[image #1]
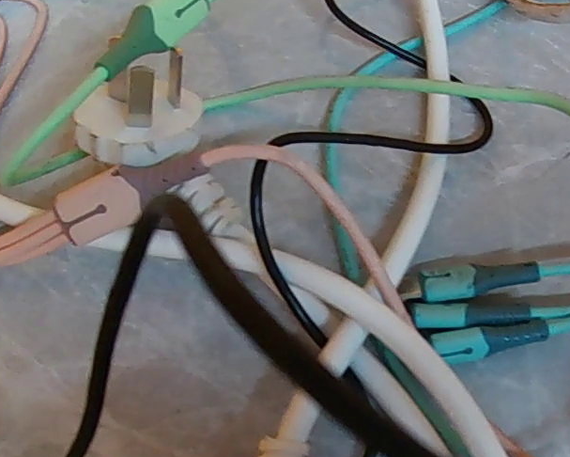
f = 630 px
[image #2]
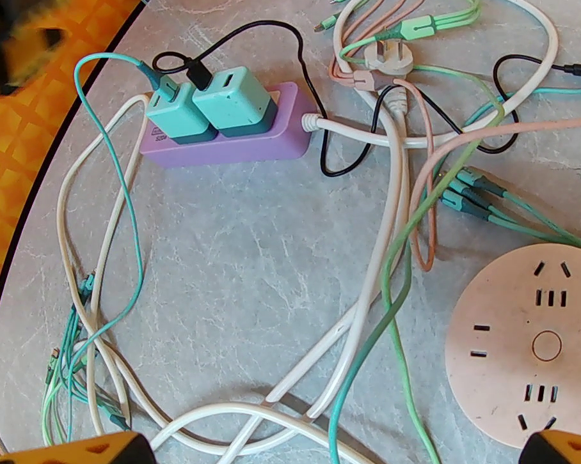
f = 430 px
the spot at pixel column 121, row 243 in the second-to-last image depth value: 6.4 inches.
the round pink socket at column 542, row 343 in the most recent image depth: 6.6 inches.
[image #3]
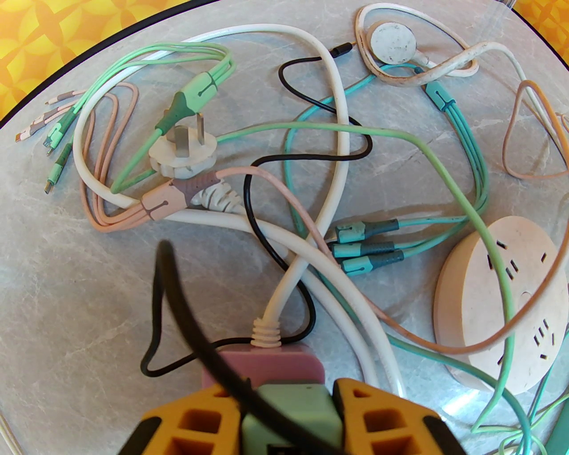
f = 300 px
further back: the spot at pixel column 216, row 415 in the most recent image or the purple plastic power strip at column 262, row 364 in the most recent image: The purple plastic power strip at column 262, row 364 in the most recent image.
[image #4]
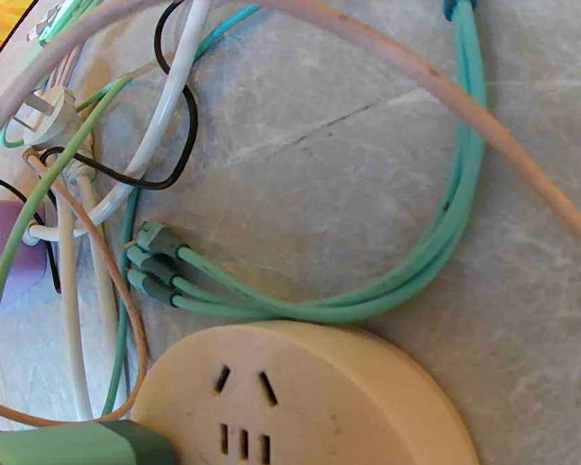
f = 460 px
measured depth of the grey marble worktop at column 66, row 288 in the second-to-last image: 5.6 inches.
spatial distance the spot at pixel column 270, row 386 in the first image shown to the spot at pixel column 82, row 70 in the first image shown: 5.0 inches.
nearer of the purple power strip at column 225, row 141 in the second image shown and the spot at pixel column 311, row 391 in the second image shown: The spot at pixel column 311, row 391 in the second image shown.
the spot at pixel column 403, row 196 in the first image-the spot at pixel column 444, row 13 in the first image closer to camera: The spot at pixel column 403, row 196 in the first image.
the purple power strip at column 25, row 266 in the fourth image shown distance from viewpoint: 9.0 inches.
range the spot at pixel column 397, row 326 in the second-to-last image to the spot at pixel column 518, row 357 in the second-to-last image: 2.9 inches.
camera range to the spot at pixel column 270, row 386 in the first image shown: 6.2 inches.
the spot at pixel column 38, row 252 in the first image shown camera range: 6.2 inches.
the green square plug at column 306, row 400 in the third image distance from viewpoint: 3.0 inches.
